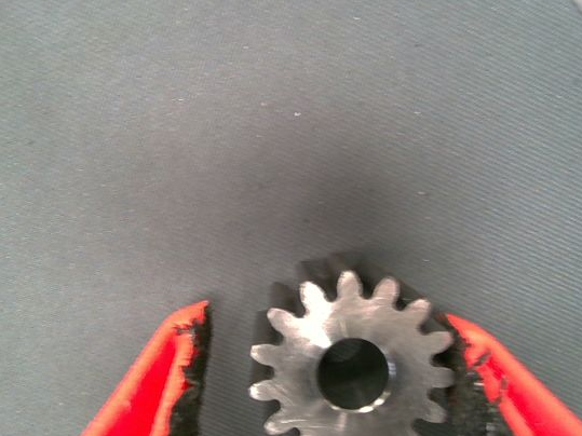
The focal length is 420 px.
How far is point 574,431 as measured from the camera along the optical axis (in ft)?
0.203

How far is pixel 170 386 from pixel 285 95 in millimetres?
72

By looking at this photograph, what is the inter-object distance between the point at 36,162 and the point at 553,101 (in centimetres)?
13.3

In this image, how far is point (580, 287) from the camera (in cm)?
11.3

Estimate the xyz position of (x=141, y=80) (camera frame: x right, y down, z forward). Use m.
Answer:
(-0.037, -0.034, 0.104)

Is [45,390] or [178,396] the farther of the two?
[45,390]

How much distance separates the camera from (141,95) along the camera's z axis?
0.104 meters

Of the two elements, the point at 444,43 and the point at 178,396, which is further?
the point at 444,43

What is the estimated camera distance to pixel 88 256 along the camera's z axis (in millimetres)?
106

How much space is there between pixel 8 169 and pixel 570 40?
147 millimetres

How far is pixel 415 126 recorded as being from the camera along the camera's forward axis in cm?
10.8

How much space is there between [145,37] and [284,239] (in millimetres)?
61

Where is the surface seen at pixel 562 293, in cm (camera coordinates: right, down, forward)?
(7.2, 2.0, 11.3)

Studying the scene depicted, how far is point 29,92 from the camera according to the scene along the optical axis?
0.103 m

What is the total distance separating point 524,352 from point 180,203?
3.89 inches

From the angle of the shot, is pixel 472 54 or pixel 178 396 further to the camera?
pixel 472 54

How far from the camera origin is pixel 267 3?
0.104 metres

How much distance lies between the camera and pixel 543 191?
0.111m

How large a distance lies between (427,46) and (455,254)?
53mm

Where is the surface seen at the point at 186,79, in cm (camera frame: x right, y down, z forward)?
(-2.6, -3.5, 10.5)

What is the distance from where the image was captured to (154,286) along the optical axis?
10.8 centimetres
